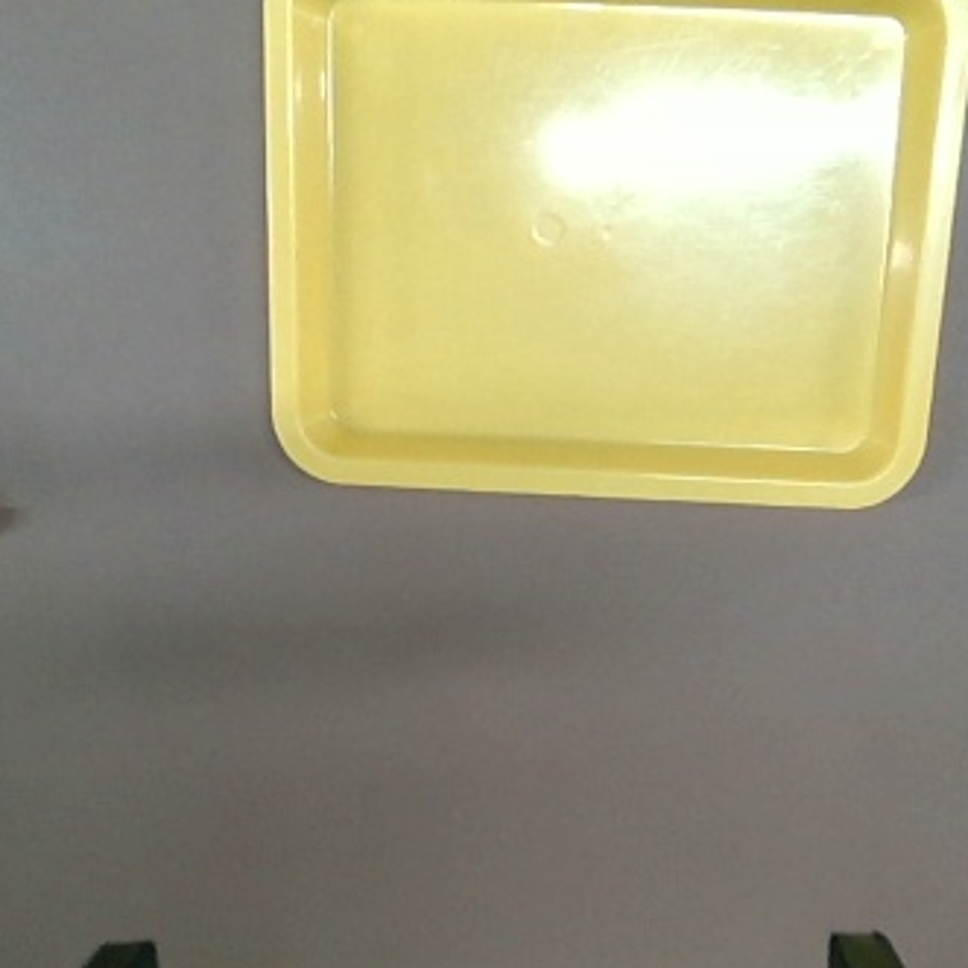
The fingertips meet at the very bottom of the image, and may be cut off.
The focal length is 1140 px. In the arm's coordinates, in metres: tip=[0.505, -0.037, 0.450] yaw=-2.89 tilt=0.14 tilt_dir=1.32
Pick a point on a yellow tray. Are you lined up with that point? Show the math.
Yellow tray: pixel (595, 466)
Going straight down, the gripper lands at: (598, 462)
Error right in the picture: about -0.002 m
Error up in the picture: about -0.003 m
Picture right, in the arm's axes = (cos(yaw), sin(yaw)) = (cos(-2.89), sin(-2.89)) = (-0.969, -0.249)
Picture up, in the arm's axes = (-sin(yaw), cos(yaw)) = (0.249, -0.969)
Move = error right * picture right + error up * picture up = -0.002 * (-0.969, -0.249) + (-0.003) * (0.249, -0.969) = (0.001, 0.003) m
New position = tip + move = (0.505, -0.037) + (0.001, 0.003) = (0.506, -0.034) m
Length of the move = sqrt(0.001^2 + 0.003^2) = 0.003 m
Lined up (within 0.02 m)? 0.003 < 0.02, so yes
